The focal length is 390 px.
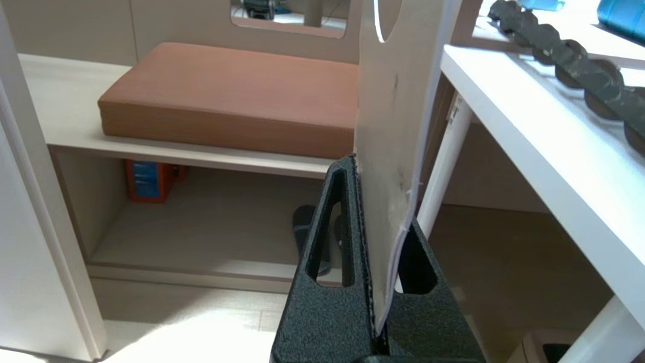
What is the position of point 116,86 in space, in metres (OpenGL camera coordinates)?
(-0.464, 0.213, -0.876)

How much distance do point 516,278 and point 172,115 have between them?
43.82 inches

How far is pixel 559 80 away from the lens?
21.32 inches

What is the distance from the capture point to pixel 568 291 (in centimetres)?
122.0

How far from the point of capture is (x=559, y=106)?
50.1 cm

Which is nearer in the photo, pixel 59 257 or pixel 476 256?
pixel 59 257

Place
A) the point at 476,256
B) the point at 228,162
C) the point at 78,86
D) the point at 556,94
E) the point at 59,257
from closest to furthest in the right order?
the point at 556,94 < the point at 59,257 < the point at 228,162 < the point at 78,86 < the point at 476,256

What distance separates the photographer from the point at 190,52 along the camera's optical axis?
3.615 ft

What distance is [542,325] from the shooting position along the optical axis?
1098 mm

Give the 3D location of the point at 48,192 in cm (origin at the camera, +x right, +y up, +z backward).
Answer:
(-44.3, -1.8, -62.3)

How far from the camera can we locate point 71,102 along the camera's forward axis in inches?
38.45

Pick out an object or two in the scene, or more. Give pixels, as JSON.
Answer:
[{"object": "sign", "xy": [391, 123]}]

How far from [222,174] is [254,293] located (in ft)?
1.49

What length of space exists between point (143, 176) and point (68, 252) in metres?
0.49

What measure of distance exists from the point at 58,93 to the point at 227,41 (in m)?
0.47

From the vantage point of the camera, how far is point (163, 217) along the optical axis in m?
1.17

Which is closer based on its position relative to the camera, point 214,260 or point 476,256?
point 214,260

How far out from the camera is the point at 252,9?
114.0cm
